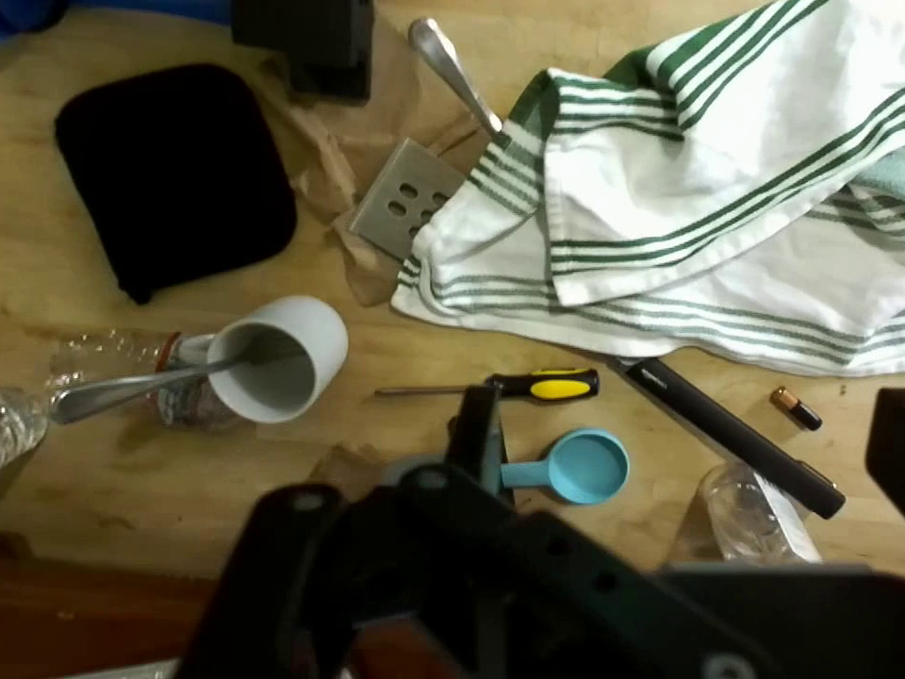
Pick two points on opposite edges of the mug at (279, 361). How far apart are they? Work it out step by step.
True size ≈ 10.7 cm
Edge pixels: (217, 396), (344, 325)
Size in the image = √((344 - 217)² + (396 - 325)²) = 145 px
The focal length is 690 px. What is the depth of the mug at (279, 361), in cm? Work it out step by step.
Depth = focal length · true size / size in the image = 690 · 10.7 / 145 = 50.9 cm
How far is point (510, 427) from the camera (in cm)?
61.7
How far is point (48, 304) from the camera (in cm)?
59.0
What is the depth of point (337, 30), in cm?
47.2
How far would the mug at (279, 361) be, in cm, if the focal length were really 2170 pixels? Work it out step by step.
Depth = focal length · true size / size in the image = 2170 · 10.7 / 145 = 160.1 cm
